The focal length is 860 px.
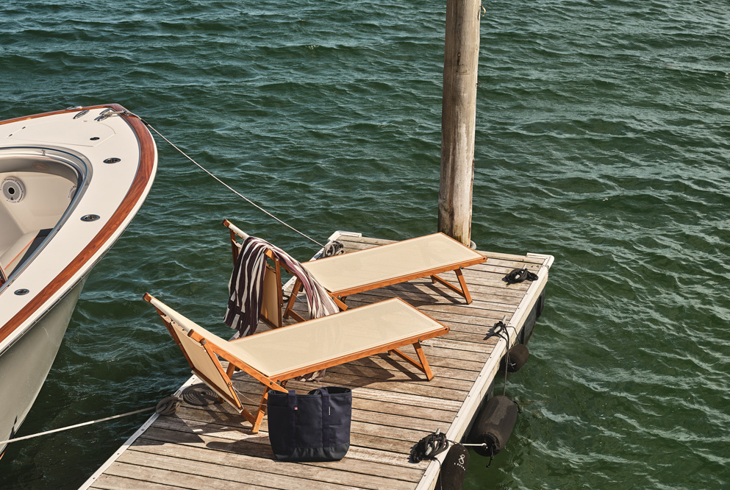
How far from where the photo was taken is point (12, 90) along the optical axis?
16.5 m

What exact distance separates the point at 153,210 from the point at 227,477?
23.1 feet

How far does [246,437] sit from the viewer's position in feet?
22.7

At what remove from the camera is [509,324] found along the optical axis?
8.44 m

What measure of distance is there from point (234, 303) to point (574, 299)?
15.3 ft

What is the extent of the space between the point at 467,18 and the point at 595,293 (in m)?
4.08

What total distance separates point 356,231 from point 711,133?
22.5 ft

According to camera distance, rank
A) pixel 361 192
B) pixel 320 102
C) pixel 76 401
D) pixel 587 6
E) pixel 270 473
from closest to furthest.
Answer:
pixel 270 473 → pixel 76 401 → pixel 361 192 → pixel 320 102 → pixel 587 6

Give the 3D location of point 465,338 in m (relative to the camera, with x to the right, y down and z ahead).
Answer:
(0.97, 0.91, 8.27)

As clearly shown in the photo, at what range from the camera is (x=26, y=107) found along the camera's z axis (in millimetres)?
15779

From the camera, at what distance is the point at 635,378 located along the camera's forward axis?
30.0ft

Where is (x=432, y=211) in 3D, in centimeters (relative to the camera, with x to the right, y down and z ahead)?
(100, -50, 1270)

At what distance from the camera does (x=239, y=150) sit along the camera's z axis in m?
14.4

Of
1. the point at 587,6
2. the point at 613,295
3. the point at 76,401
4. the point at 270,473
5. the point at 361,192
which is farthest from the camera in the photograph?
the point at 587,6

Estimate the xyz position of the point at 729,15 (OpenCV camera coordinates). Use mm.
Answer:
(8992, -5649, 20923)

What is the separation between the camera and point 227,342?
22.9ft

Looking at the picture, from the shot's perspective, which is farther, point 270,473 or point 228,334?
point 228,334

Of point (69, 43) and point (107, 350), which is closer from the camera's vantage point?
point (107, 350)

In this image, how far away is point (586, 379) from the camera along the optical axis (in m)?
9.15

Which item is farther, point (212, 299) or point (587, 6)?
point (587, 6)

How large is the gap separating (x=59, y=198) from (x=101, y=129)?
0.94 m

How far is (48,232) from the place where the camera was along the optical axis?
10.3 m

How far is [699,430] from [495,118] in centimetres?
835
